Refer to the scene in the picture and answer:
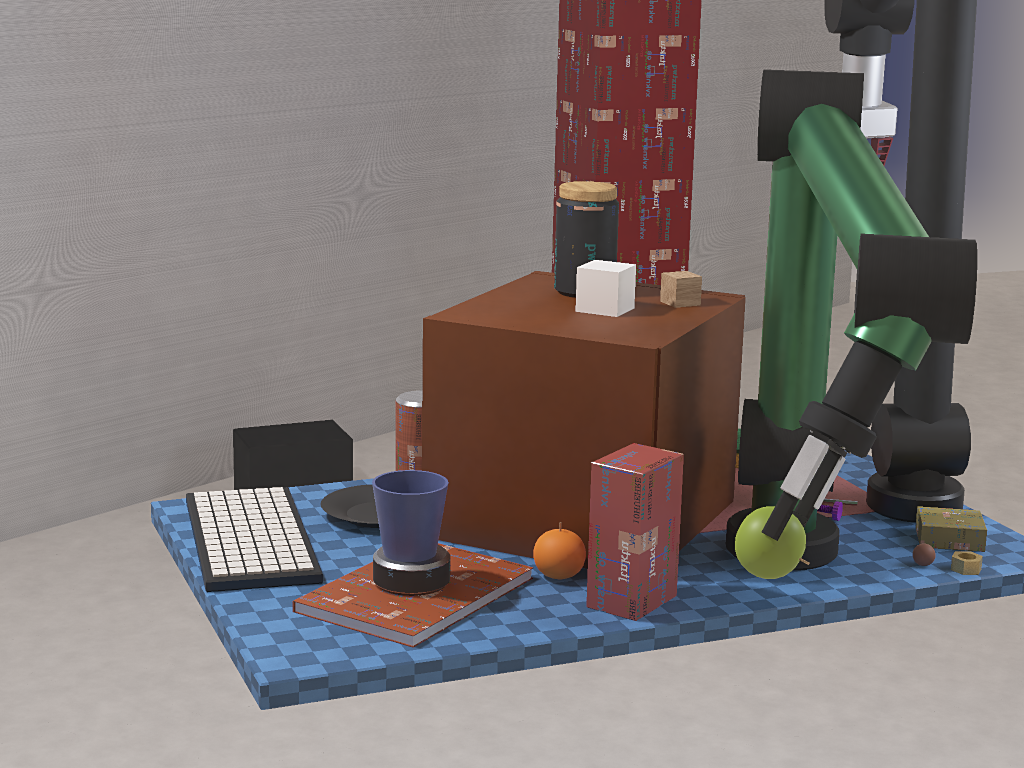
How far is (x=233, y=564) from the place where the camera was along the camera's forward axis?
194.2 cm

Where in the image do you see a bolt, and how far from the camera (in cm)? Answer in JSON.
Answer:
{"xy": [833, 510], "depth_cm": 216.0}

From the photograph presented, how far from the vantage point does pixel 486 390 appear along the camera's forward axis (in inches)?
78.66

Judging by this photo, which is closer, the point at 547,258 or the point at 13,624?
the point at 13,624

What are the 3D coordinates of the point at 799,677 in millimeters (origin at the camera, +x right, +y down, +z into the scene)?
(616, 629, 3708)

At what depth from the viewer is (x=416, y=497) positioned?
1.842 meters

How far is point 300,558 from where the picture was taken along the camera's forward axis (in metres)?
1.964

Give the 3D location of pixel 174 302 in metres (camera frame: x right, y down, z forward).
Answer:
(-0.906, -0.219, 4.641)

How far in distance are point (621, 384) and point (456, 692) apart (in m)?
1.813

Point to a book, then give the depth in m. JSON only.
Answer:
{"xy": [413, 613], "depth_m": 1.827}

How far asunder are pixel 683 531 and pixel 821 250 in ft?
1.239

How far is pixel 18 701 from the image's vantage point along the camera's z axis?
3517 mm

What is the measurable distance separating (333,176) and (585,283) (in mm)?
3027

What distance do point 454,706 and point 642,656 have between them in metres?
0.482

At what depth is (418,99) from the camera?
5172 millimetres

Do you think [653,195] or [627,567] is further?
[653,195]

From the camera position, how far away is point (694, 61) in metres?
4.066

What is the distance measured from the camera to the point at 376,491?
1861 millimetres

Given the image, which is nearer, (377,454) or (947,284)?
(947,284)
